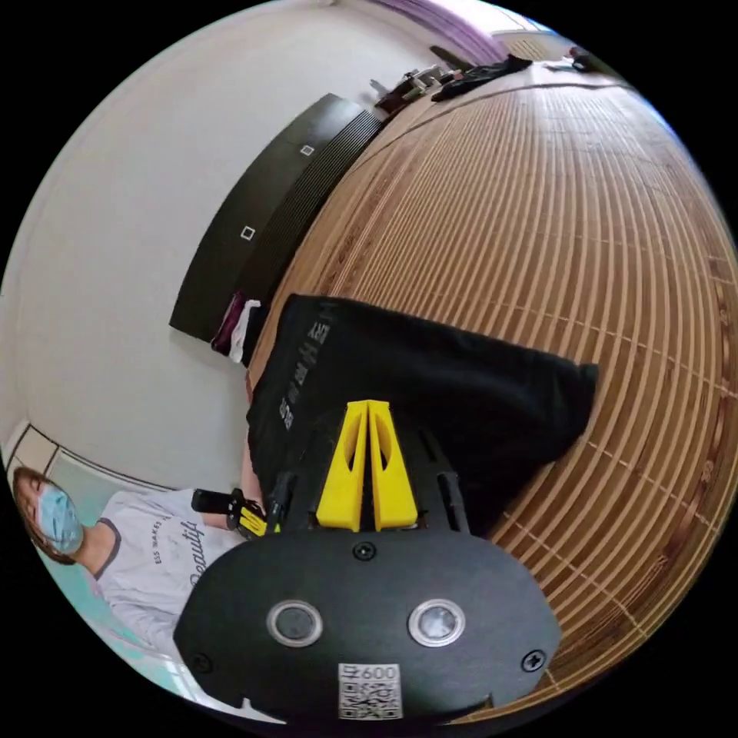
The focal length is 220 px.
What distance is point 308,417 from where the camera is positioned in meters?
0.426

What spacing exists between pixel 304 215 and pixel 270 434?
1.797m

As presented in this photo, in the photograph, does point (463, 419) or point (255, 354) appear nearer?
point (463, 419)

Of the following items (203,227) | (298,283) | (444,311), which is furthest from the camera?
(203,227)

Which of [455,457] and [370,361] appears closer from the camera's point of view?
[455,457]

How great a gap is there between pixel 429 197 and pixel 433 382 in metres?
0.365

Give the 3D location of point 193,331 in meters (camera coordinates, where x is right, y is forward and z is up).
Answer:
(-1.442, 1.411, 0.409)

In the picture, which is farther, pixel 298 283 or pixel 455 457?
pixel 298 283

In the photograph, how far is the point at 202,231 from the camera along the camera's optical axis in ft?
3.886

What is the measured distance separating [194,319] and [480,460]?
6.652ft

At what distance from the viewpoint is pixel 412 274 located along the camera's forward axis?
0.300 metres

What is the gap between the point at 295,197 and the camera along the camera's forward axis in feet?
4.504

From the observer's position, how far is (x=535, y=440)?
134 millimetres

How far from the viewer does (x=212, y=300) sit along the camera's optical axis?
1.408 m

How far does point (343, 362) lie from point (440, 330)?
195mm

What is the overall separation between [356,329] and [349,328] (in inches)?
1.01

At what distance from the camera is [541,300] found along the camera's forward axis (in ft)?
0.498

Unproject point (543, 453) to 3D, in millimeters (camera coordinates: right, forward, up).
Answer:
(128, 127, -52)

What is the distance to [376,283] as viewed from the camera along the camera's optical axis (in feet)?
1.223

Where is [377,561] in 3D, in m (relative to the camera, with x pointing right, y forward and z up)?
(0.002, 0.041, -0.042)

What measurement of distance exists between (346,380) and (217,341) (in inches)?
46.87

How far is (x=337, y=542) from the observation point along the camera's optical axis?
46 millimetres

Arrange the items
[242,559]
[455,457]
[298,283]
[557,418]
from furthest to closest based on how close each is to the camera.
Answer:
[298,283] → [455,457] → [557,418] → [242,559]
